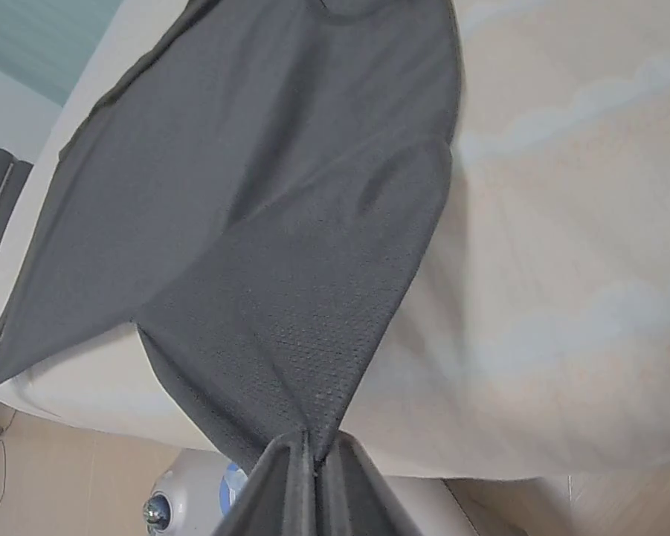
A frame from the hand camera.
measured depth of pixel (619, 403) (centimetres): 10
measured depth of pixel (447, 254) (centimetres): 14
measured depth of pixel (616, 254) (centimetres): 11
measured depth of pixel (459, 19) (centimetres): 17
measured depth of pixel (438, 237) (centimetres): 15
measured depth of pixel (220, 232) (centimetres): 21
